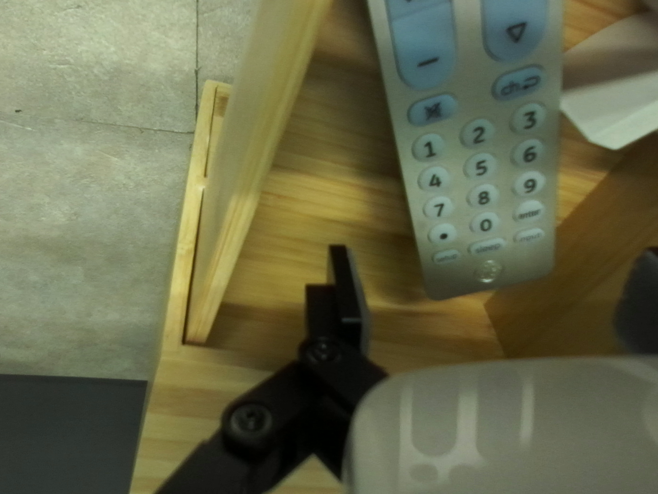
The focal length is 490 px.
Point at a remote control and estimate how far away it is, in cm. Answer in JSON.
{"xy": [469, 52], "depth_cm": 12.8}
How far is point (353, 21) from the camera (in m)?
0.144
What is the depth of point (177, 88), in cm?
25.5
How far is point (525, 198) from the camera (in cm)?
15.7
